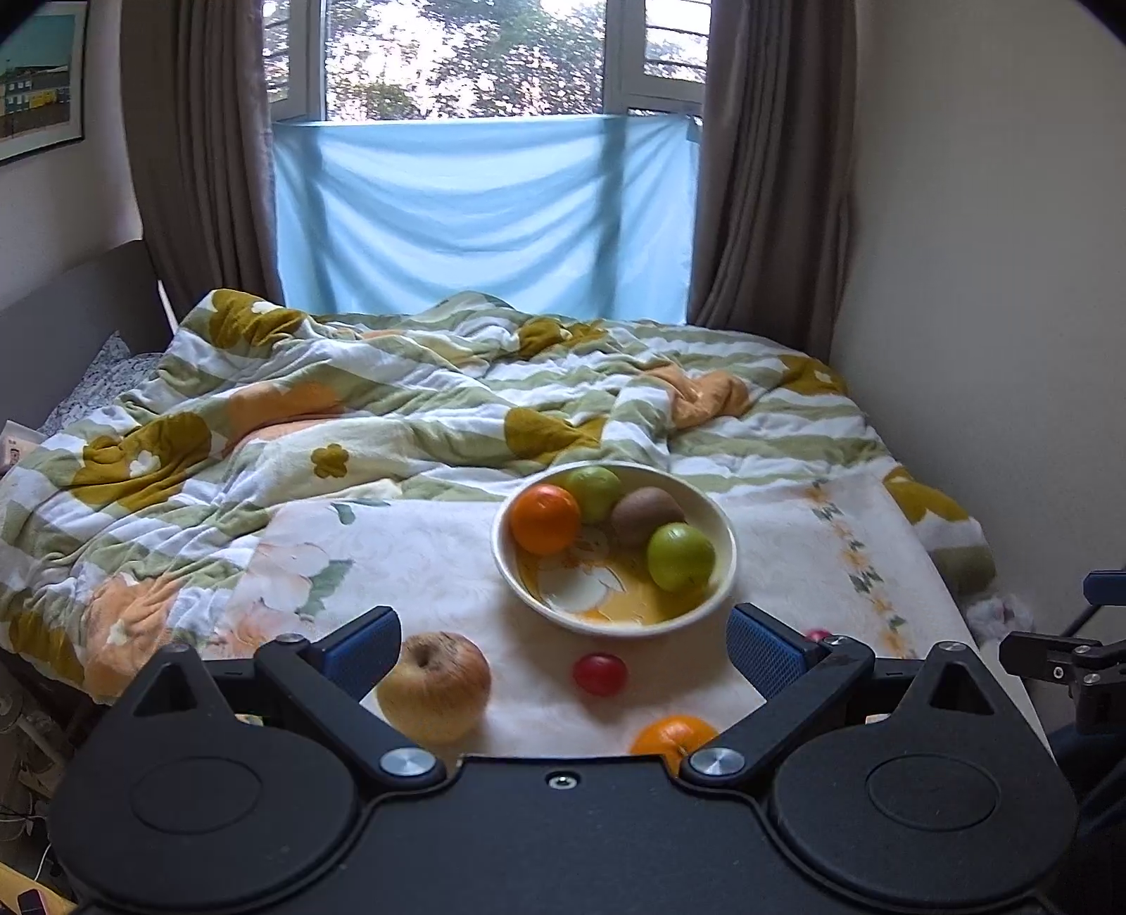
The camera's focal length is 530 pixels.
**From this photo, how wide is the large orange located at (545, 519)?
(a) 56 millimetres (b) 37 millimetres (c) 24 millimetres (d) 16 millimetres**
a

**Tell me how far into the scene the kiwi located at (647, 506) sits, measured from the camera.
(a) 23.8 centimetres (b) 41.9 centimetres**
b

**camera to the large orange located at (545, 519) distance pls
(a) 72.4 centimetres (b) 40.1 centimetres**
b

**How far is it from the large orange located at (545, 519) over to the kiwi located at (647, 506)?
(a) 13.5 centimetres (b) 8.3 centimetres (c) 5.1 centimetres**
b

